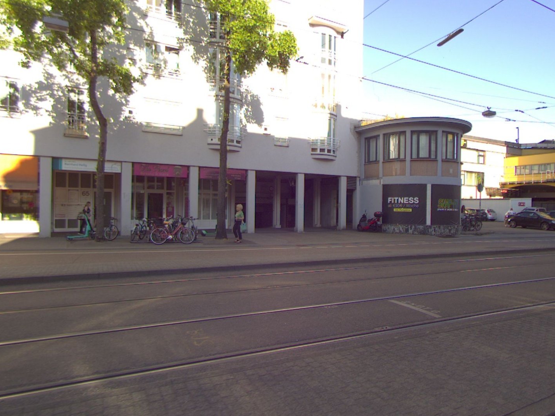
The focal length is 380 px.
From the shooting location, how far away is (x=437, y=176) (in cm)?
2248

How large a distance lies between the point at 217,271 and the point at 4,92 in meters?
14.1

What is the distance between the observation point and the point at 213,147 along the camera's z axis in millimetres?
20866

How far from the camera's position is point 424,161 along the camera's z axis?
22413 millimetres

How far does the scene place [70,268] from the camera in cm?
839

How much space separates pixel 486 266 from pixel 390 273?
308cm

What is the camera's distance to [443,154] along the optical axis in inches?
900

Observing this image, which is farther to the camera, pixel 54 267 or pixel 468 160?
pixel 468 160

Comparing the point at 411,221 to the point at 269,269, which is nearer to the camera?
the point at 269,269

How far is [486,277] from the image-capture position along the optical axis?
8.44m

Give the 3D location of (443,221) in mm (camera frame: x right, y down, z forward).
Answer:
(9942, 785, 22581)

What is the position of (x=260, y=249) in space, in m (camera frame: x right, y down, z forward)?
(-0.55, 1.33, 12.78)

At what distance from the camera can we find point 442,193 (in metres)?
22.6

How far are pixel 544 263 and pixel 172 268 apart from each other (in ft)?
32.8

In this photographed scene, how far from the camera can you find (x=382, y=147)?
2396 centimetres

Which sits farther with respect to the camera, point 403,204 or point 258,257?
point 403,204

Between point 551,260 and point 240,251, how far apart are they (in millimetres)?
9454

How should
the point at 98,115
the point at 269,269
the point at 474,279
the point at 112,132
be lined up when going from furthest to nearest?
the point at 112,132
the point at 98,115
the point at 269,269
the point at 474,279

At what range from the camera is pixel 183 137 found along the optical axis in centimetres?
2009

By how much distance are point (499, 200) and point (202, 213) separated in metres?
38.0

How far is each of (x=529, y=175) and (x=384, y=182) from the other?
39605 millimetres

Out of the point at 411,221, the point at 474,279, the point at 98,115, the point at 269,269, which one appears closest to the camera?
the point at 474,279

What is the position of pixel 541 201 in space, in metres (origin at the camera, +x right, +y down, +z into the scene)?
(35.39, -0.84, 50.13)
